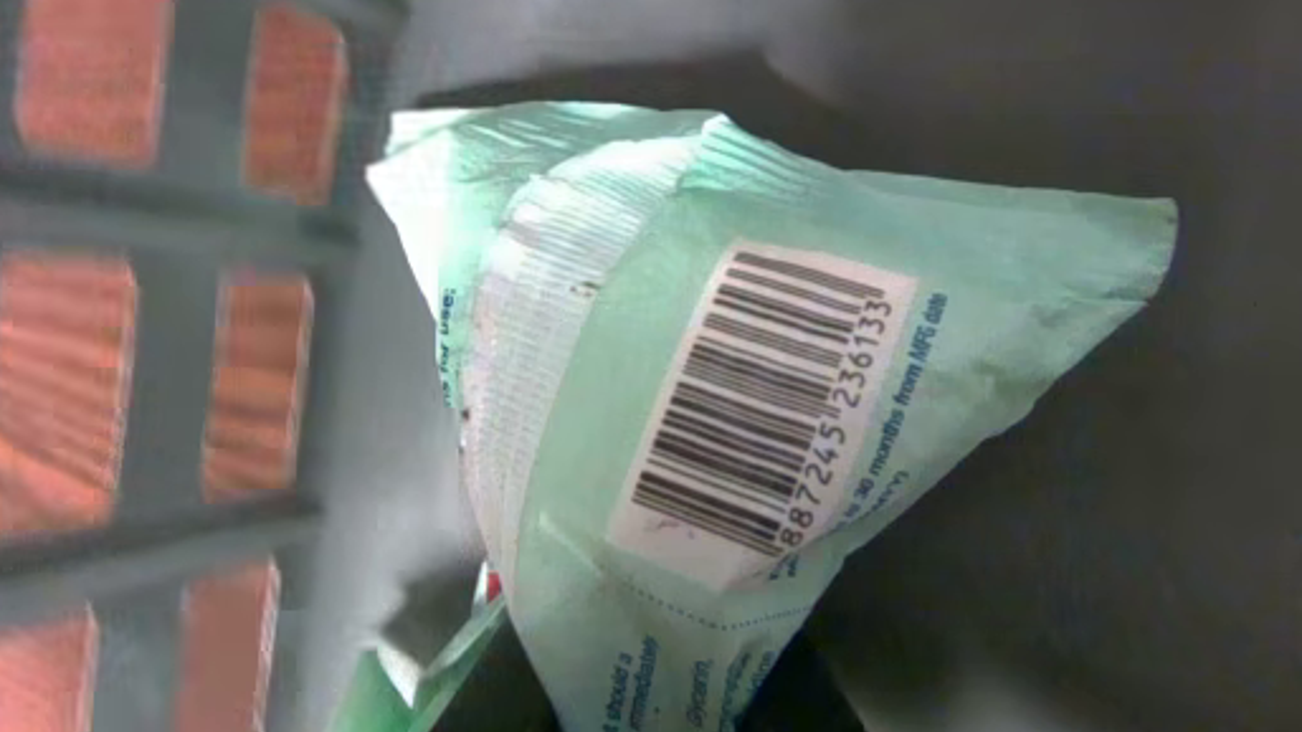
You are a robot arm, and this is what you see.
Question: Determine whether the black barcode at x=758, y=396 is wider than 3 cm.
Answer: No

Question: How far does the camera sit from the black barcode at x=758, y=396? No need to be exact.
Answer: About 7 cm

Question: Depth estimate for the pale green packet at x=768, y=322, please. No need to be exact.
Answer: About 7 cm

